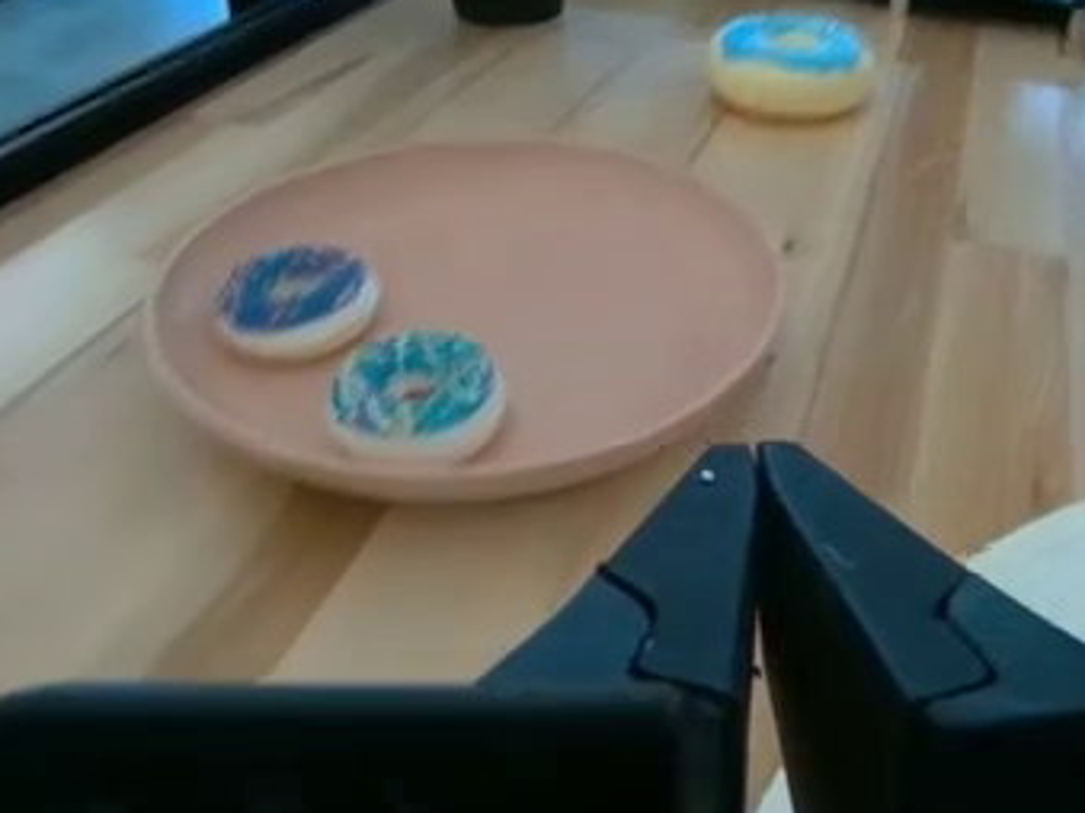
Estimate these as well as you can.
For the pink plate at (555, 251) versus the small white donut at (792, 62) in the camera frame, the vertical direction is down.
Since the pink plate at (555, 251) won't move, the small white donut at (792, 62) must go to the left in the image to meet it.
